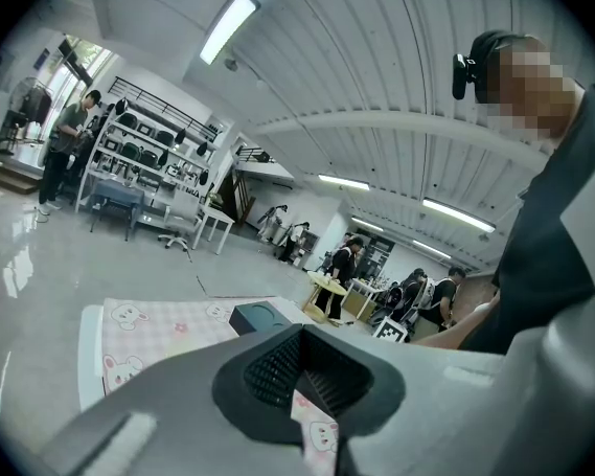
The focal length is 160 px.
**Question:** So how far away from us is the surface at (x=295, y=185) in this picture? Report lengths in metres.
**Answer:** The depth at the surface at (x=295, y=185) is 5.07 meters.

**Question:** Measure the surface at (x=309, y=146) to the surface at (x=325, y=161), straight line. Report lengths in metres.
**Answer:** From the surface at (x=309, y=146) to the surface at (x=325, y=161) it is 0.52 meters.

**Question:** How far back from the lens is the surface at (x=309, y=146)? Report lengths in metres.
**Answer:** Seen from the camera, the surface at (x=309, y=146) lies at a depth of 3.08 meters.

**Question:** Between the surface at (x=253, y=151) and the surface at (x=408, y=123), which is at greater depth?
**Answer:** Of the pair the surface at (x=253, y=151) and the surface at (x=408, y=123), the one farther out is the surface at (x=253, y=151).

